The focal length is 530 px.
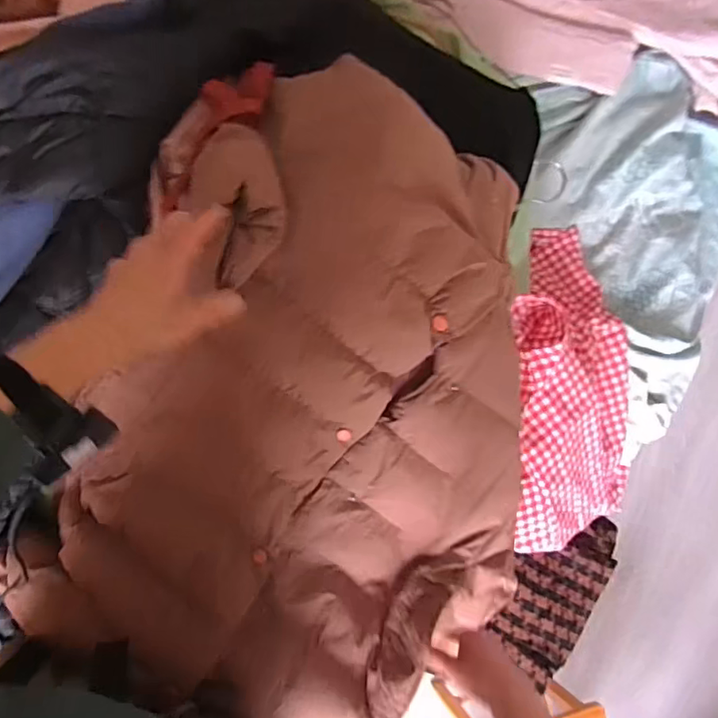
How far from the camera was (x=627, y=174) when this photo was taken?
1.035 m

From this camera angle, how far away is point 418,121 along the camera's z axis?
576 mm

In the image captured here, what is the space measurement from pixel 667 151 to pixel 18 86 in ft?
3.363

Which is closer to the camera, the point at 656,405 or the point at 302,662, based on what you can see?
the point at 302,662

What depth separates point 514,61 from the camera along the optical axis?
95.2 centimetres

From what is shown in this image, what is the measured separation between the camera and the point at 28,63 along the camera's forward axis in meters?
0.545

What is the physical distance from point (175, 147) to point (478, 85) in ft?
1.404

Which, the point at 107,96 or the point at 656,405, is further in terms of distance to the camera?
the point at 656,405

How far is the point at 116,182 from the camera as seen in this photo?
0.557 metres

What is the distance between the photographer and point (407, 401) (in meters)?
0.616

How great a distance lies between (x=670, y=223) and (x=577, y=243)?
0.193m

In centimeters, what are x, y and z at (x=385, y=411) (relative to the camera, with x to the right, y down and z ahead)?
(2.5, 6.4, 61.8)

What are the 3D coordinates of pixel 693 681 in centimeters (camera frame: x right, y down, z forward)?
(87.8, 87.3, 148.3)

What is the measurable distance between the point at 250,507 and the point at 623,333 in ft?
2.343

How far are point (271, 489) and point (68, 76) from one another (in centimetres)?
49.4

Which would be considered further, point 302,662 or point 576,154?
point 576,154

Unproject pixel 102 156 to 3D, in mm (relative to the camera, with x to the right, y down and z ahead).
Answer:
(-275, -212, 547)

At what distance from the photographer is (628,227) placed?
41.35 inches

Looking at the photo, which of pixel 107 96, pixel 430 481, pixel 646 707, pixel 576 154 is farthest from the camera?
pixel 646 707

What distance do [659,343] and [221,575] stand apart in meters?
0.816

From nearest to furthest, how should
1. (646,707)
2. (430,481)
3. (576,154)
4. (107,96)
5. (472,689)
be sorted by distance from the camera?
(472,689) < (107,96) < (430,481) < (576,154) < (646,707)

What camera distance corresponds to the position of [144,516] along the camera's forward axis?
22.27 inches

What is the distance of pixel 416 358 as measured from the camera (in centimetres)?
59.4
